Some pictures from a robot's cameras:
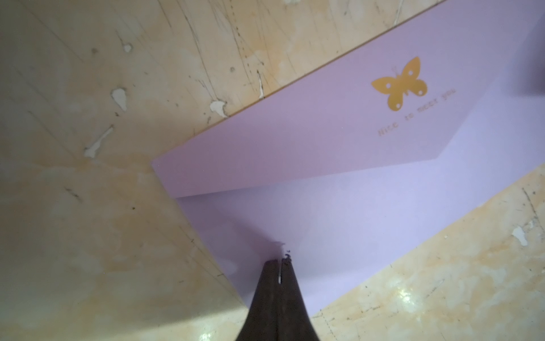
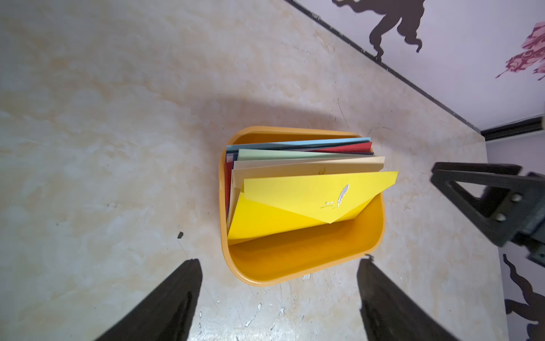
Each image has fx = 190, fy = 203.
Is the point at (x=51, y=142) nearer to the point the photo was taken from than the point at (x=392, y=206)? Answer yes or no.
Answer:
Yes.
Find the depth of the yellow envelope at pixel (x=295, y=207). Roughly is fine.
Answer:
The depth is 20 centimeters.
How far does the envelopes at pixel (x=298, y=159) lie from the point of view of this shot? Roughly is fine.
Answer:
Its depth is about 22 centimeters.
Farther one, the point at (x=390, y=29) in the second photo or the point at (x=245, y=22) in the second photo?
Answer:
The point at (x=390, y=29) in the second photo is deeper.
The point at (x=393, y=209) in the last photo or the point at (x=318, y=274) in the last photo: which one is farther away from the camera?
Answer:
The point at (x=393, y=209) in the last photo, it's more distant.
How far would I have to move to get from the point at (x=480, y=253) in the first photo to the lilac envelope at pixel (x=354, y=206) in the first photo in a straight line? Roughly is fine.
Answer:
Somewhere around 11 centimeters.
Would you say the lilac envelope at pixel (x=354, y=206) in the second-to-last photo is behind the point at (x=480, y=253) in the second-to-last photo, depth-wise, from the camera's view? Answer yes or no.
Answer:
No.
